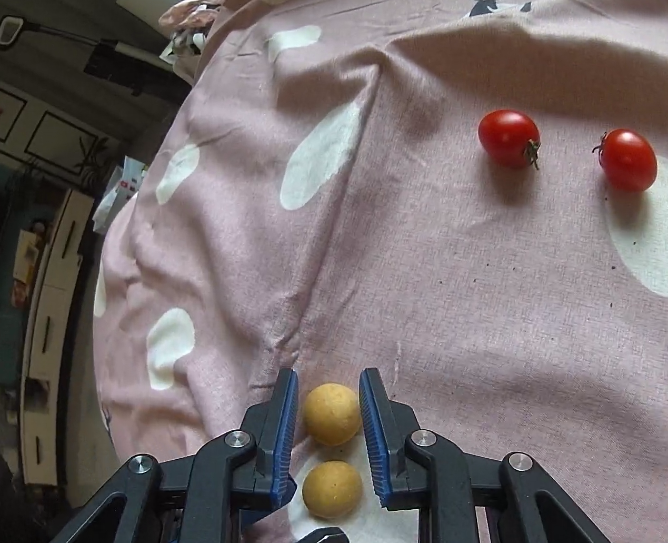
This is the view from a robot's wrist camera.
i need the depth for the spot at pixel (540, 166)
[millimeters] ~125 millimeters.
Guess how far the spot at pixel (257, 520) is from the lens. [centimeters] ~10.4 centimeters.
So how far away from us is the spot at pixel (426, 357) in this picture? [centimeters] ~12.8 centimeters.
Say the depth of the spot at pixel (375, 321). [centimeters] ~14.6 centimeters.
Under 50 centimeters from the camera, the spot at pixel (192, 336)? Yep.
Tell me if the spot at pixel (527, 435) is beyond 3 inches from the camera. Yep.
